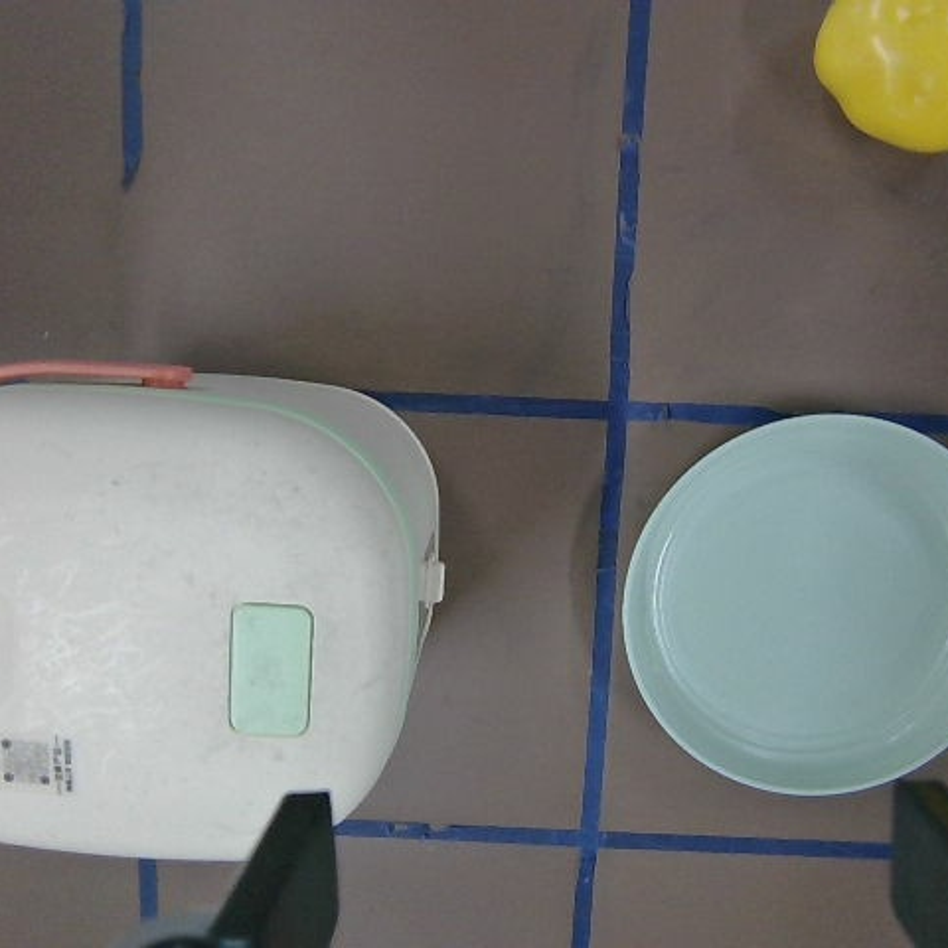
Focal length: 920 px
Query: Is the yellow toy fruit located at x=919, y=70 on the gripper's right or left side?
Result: Right
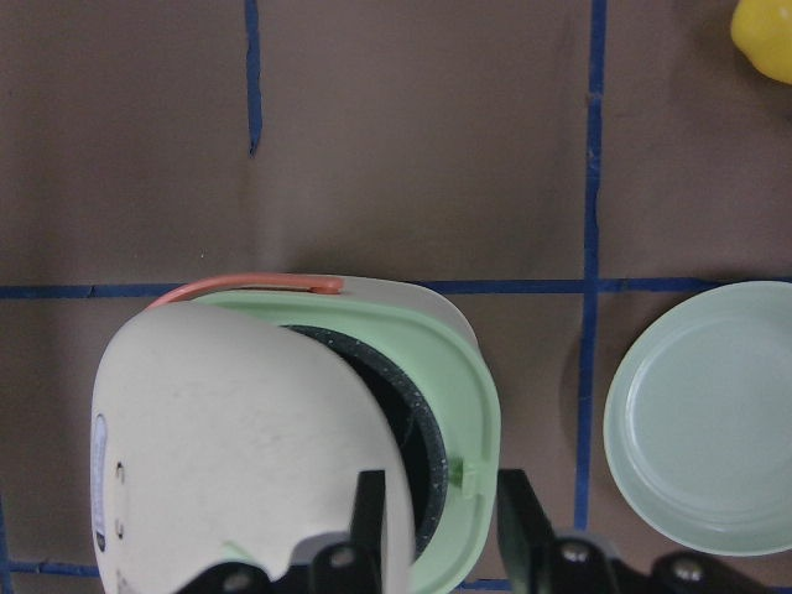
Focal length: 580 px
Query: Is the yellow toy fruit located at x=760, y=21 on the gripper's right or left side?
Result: Right
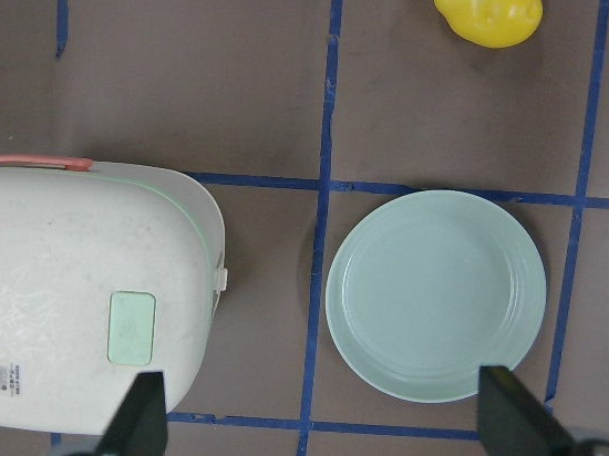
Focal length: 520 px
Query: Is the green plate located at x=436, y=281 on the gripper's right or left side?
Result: Right
